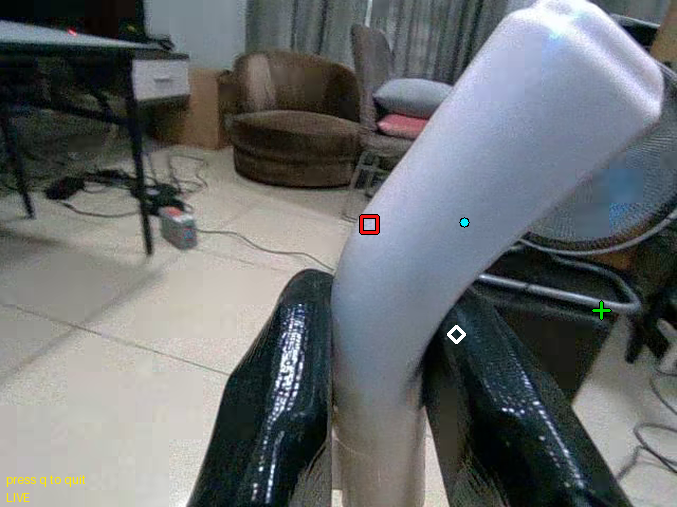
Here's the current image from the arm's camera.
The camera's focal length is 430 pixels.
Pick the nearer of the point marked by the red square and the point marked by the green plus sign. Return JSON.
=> {"estimate": "point marked by the red square"}
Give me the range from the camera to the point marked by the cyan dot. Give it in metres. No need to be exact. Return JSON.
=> {"estimate_m": 0.06}
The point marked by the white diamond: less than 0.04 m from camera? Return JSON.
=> {"estimate": false}
